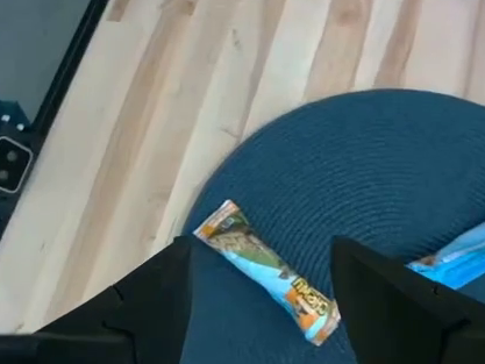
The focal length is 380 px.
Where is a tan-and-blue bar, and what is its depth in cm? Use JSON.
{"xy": [268, 271], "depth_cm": 29.1}
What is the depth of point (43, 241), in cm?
34.2
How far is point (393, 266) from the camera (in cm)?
8.4
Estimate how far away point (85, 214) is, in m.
0.345
